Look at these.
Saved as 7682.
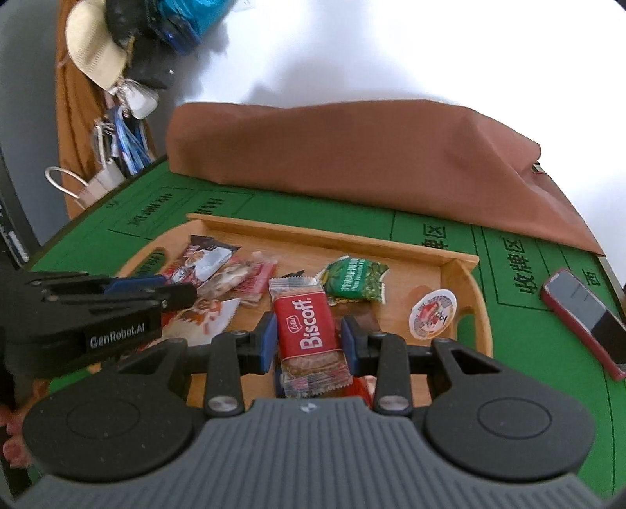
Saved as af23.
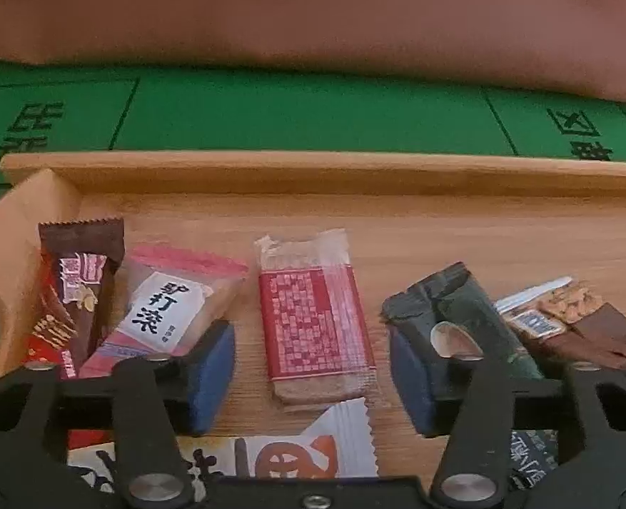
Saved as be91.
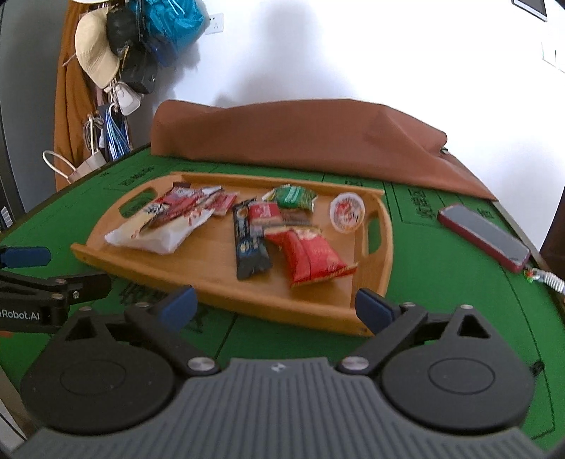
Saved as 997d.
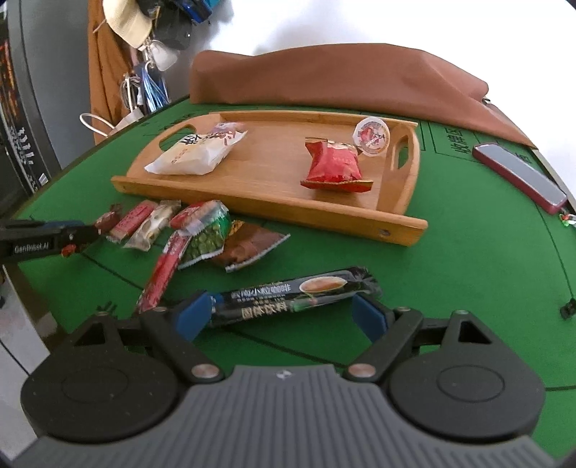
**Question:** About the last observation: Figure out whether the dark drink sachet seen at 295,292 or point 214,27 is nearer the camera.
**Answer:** dark drink sachet seen at 295,292

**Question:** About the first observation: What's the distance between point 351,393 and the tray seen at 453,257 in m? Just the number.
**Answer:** 0.206

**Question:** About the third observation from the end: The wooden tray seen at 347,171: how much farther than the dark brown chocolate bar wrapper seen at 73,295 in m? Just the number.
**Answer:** 0.058

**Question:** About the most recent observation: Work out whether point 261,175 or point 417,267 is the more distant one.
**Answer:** point 261,175

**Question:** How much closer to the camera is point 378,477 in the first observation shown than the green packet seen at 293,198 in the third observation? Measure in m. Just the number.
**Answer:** 0.322

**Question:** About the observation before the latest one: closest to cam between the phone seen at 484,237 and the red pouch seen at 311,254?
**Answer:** red pouch

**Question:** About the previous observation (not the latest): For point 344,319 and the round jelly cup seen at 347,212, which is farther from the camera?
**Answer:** round jelly cup seen at 347,212

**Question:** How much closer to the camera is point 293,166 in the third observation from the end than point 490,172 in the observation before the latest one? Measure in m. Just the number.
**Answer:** 0.596

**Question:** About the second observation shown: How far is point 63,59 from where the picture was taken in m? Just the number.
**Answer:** 0.333

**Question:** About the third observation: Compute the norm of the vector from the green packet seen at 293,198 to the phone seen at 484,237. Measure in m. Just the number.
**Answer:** 0.290

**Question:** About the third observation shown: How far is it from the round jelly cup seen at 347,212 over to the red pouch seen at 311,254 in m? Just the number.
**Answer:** 0.107

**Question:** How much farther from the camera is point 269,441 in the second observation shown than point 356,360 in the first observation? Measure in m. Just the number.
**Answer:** 0.041

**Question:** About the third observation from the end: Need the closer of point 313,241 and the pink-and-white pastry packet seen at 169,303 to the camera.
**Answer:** pink-and-white pastry packet seen at 169,303

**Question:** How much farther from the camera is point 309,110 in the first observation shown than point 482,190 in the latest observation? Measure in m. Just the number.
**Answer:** 0.204

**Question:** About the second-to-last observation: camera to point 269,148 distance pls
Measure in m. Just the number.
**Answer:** 0.557

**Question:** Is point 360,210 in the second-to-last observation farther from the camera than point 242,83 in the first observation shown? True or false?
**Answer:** False.

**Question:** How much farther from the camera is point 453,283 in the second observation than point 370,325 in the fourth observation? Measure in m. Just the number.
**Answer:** 0.096

